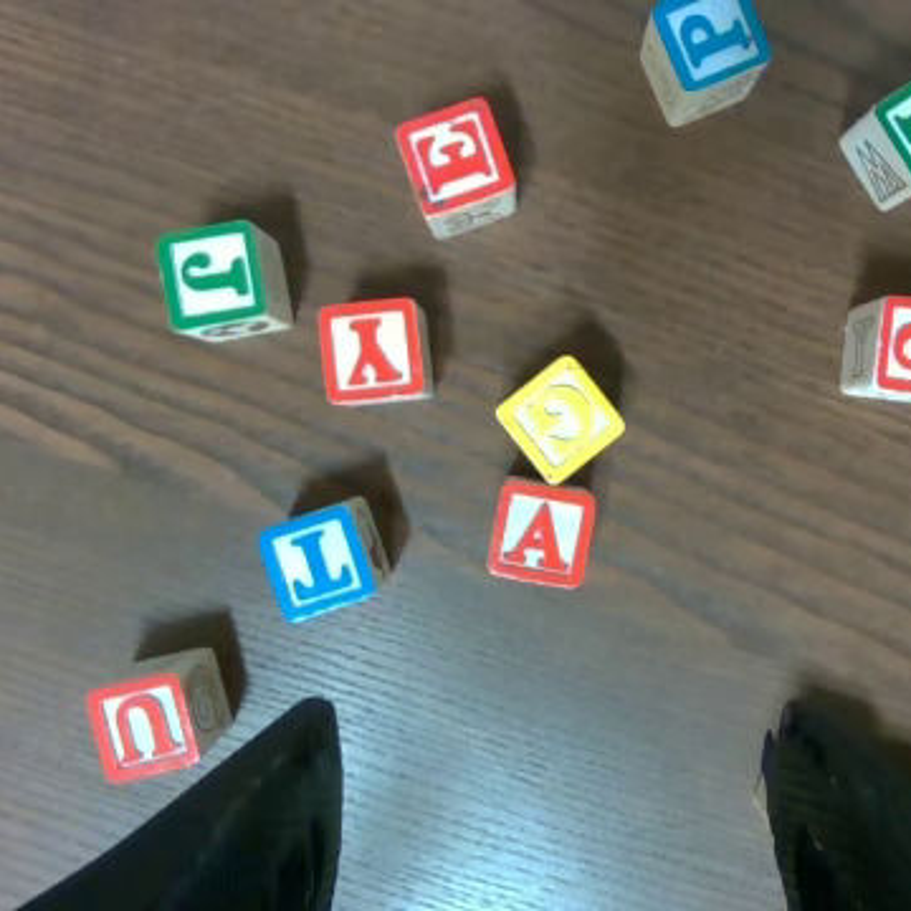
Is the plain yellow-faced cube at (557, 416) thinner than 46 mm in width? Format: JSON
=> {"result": true}
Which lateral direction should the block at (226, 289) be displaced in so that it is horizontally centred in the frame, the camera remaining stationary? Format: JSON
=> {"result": "right"}
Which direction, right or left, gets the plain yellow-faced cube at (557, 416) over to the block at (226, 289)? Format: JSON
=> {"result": "left"}
